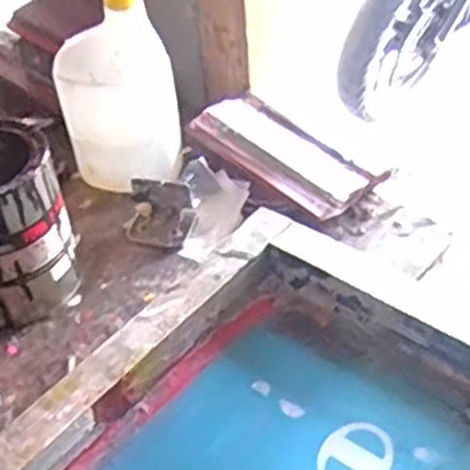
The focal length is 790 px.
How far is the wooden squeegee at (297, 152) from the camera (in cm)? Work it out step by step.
Edges: (202, 111), (361, 200)
True size ~ 18.5 cm
Size in the image = sqrt((361 - 202)**2 + (200 - 111)**2) = 182 px
Distance = focal length * true size / size in the image = 790 * 18.5 / 182 = 80.3 cm
